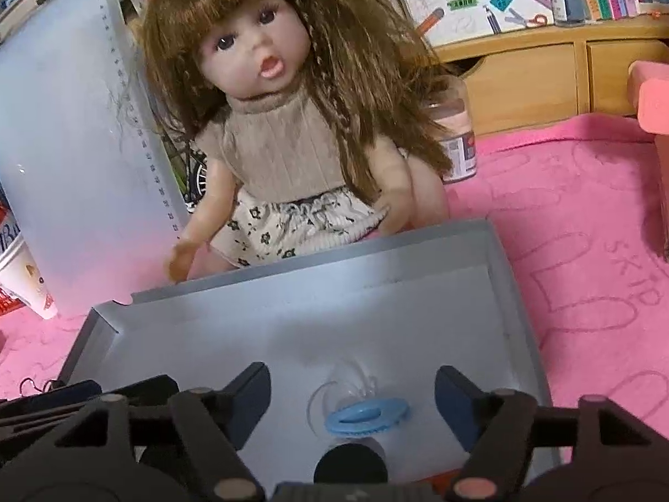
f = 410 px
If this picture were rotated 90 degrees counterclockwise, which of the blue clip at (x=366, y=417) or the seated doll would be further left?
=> the seated doll
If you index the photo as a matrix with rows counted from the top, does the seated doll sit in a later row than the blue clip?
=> no
